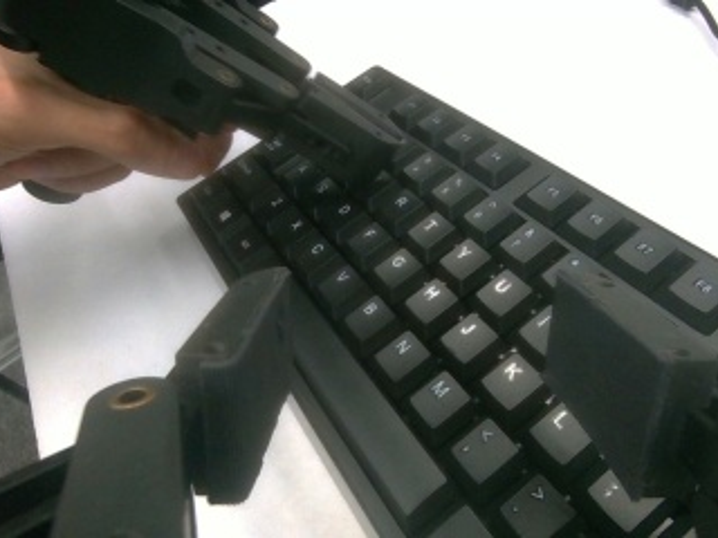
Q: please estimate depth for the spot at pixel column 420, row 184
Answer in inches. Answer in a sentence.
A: From the lens, the spot at pixel column 420, row 184 is about 7.6 in away.
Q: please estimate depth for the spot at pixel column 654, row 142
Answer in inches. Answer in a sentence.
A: From the lens, the spot at pixel column 654, row 142 is about 8.0 in away.
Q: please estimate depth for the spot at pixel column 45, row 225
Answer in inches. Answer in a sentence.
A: From the lens, the spot at pixel column 45, row 225 is about 11.3 in away.
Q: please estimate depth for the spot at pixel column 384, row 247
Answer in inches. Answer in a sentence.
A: From the lens, the spot at pixel column 384, row 247 is about 7.2 in away.
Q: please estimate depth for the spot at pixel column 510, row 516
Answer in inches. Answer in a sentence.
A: From the lens, the spot at pixel column 510, row 516 is about 4.6 in away.
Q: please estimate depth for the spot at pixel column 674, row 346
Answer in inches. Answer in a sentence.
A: From the lens, the spot at pixel column 674, row 346 is about 2.6 in away.
